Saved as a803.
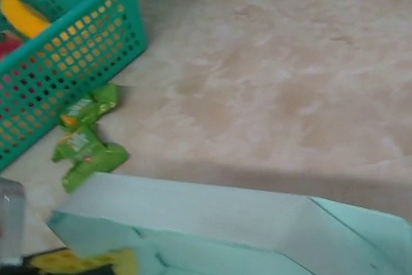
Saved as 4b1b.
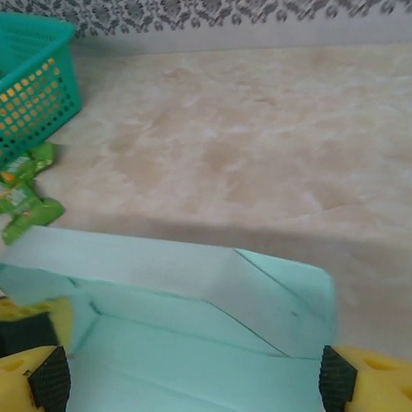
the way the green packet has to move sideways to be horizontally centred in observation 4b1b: right.
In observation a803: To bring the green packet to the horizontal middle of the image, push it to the right.
